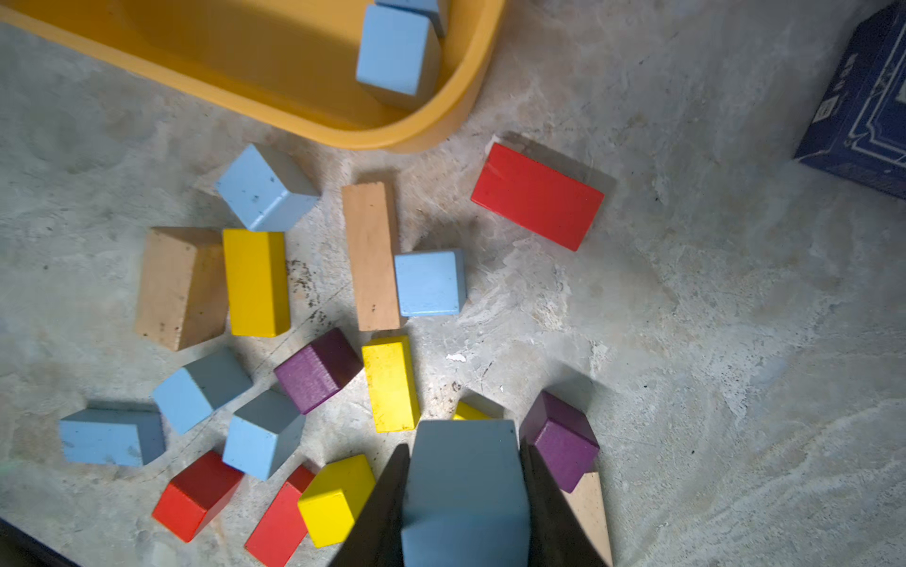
> If a second camera were placed far out along the first camera's view direction, facing back at it, which object would it see as more distant, the blue block located at [467, 524] or the purple cube located at [555, 428]?
the blue block
> If the purple cube located at [555, 428] is dragged toward the blue cube located at [265, 187], which side of the purple cube located at [555, 428] leads, left or right?
left
> Which thirds line would the blue cube located at [265, 187] have to cross the centre of the frame to reach: right or left?
right
> To make the blue block located at [467, 524] as far from the camera as the purple cube located at [555, 428], which way would the blue block located at [467, 524] need to move, away from the camera or toward the camera?
away from the camera
